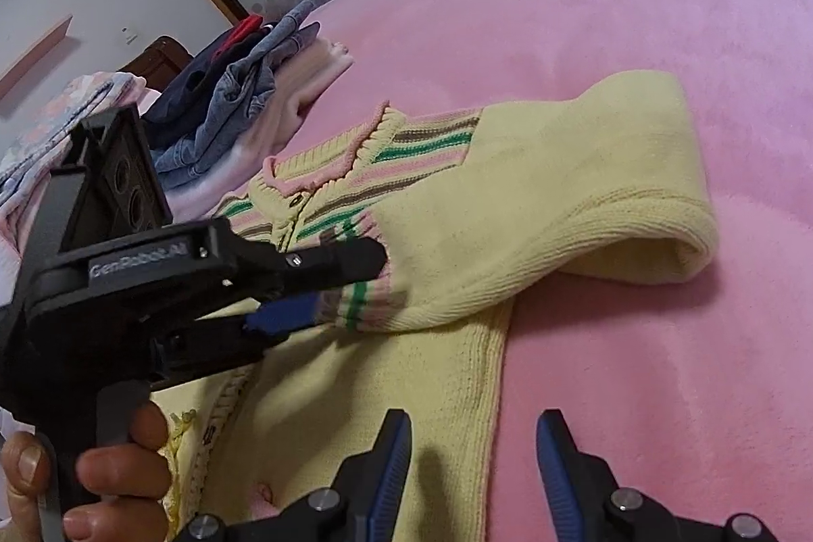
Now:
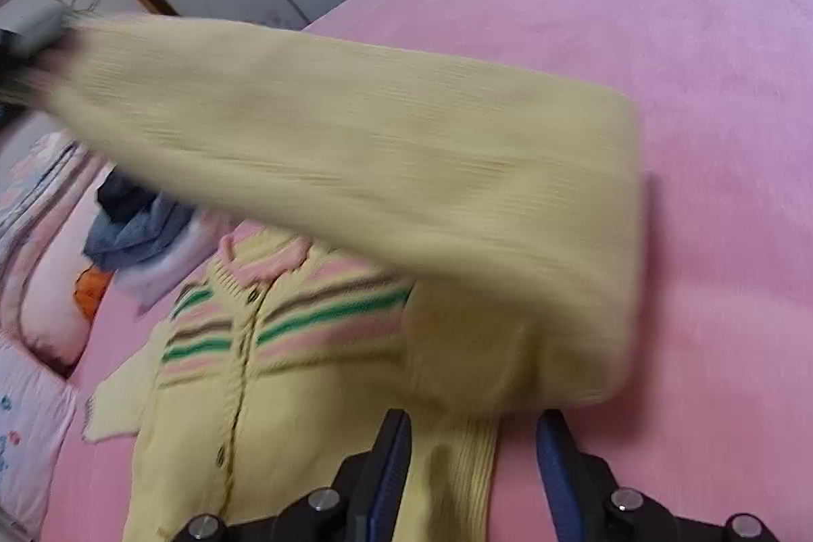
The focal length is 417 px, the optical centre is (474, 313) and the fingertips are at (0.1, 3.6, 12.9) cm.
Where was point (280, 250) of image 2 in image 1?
[324, 165]
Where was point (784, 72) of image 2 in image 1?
[775, 47]
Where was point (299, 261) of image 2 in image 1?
[343, 172]
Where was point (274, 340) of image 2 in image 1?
[315, 234]
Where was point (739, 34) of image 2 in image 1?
[740, 17]
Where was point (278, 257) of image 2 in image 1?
[322, 171]
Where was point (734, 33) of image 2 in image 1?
[736, 16]
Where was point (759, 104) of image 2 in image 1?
[749, 67]
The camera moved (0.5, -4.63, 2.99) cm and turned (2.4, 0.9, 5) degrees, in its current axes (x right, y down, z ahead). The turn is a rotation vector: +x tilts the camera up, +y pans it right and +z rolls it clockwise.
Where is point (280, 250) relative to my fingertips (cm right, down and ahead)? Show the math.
Same point in image 1: (324, 165)
Lens distortion: too large to triangulate
Estimated depth ≈ 25.0 cm
Right of the camera ≈ -12.8 cm
Down from the camera ≈ -4.1 cm
From the fingertips = (right, down, depth) - fingertips = (-12.8, -4.1, 25.0) - (0.1, 3.6, 12.9) = (-12.9, -7.7, 12.1) cm
If I closed now, would that point be between the fingertips? no
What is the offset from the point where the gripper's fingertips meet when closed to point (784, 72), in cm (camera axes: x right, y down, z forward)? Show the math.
Same point in image 1: (775, 47)
Lens distortion: too large to triangulate
Estimated depth ≈ 14.6 cm
Right of the camera ≈ 16.4 cm
Down from the camera ≈ -12.8 cm
From the fingertips = (right, down, depth) - fingertips = (16.4, -12.8, 14.6) - (0.1, 3.6, 12.9) = (16.3, -16.4, 1.7) cm
If I closed now, would that point be between the fingertips? no
